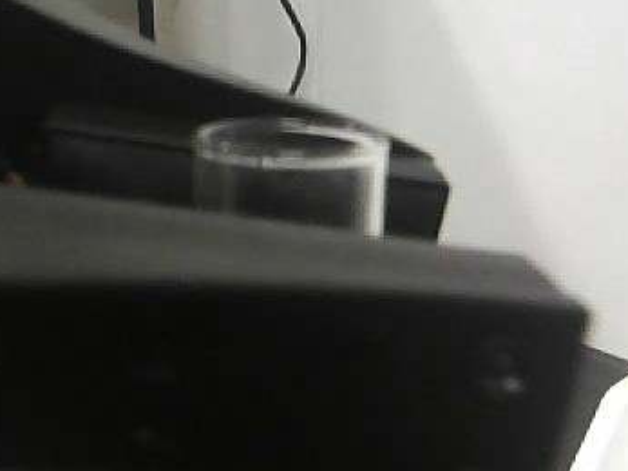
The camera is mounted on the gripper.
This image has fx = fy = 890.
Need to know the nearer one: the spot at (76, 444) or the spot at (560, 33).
the spot at (76, 444)
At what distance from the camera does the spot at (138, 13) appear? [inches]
~33.7 inches
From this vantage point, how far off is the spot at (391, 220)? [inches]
~5.2 inches
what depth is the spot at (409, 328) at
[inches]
~2.5 inches
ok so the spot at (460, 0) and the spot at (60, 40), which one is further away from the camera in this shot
the spot at (460, 0)
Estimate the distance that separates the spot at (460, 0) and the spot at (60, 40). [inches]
~27.1 inches
